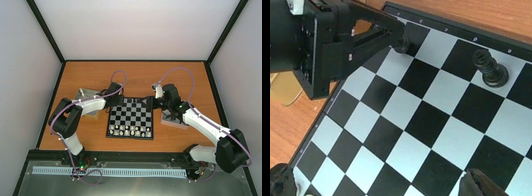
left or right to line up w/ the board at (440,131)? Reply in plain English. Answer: Right, as far as I can tell.
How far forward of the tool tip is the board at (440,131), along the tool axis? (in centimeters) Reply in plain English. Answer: 13.6 centimetres along the approach axis.
